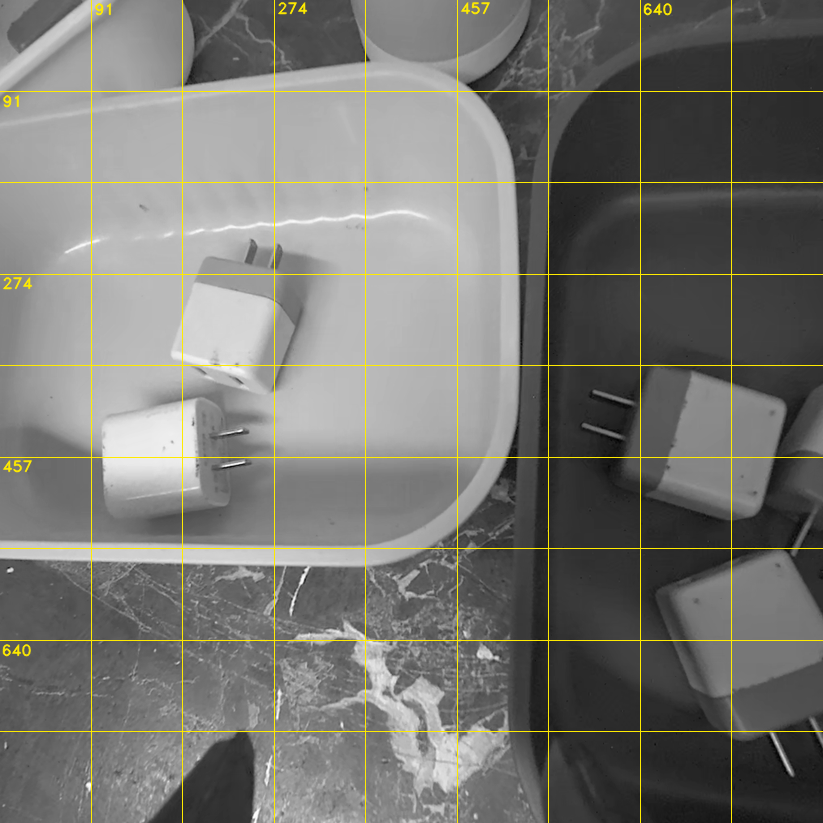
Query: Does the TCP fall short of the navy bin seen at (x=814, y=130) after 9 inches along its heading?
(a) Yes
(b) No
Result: b
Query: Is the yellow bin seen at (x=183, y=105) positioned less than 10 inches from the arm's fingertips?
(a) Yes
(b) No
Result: a
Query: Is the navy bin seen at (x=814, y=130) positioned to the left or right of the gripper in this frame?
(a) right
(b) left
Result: a
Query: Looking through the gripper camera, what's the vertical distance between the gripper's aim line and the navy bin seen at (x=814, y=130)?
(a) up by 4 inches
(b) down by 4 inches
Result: a
